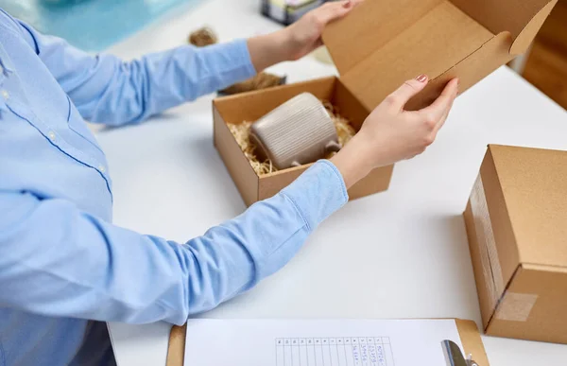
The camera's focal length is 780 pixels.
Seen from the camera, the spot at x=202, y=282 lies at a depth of 31.3 in.
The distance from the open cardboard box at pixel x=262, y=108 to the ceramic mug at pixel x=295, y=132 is 3.5 in.
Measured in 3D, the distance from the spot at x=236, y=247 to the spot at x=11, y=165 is 9.3 in.
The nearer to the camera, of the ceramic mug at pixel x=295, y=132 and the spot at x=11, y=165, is the spot at x=11, y=165.
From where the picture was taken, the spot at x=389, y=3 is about 37.7 in away.
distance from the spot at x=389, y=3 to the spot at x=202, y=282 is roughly 16.5 in
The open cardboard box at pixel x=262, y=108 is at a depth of 39.7 in.
